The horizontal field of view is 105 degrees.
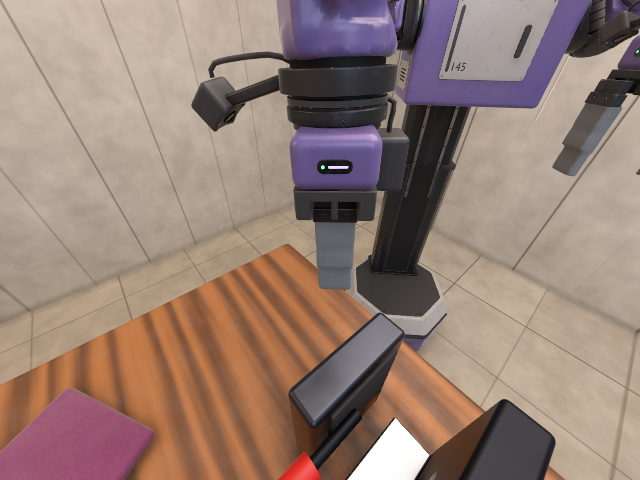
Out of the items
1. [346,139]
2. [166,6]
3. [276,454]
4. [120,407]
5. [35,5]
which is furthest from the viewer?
[166,6]

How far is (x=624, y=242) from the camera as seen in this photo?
1229 mm

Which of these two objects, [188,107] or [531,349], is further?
[188,107]

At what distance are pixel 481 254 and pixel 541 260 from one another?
0.33 meters

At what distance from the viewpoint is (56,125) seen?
43.28 inches

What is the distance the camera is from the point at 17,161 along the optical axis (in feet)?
3.53

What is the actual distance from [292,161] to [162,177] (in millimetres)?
1656

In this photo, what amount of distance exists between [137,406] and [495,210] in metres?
1.93

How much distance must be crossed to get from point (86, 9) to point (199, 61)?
1.440 ft

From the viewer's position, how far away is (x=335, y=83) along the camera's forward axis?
0.12m

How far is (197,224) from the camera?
1764 mm

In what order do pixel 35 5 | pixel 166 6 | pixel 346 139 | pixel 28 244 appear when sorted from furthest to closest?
1. pixel 28 244
2. pixel 166 6
3. pixel 35 5
4. pixel 346 139

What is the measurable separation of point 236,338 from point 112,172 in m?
1.36

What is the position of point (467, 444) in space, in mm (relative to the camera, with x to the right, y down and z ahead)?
(127, 176, 213)

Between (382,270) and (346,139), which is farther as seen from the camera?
(382,270)

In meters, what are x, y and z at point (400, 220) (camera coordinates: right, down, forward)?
(0.353, -0.086, 1.091)

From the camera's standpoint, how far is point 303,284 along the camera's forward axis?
0.59 metres

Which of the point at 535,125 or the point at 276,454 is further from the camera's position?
the point at 535,125

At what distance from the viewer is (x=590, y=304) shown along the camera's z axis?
1432 millimetres

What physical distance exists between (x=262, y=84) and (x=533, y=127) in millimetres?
1713

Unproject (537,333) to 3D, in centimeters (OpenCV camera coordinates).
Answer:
(115.2, 49.5, 131.7)

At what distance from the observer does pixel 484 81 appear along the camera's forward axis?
60.2 centimetres

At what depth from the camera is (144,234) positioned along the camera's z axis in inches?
61.56
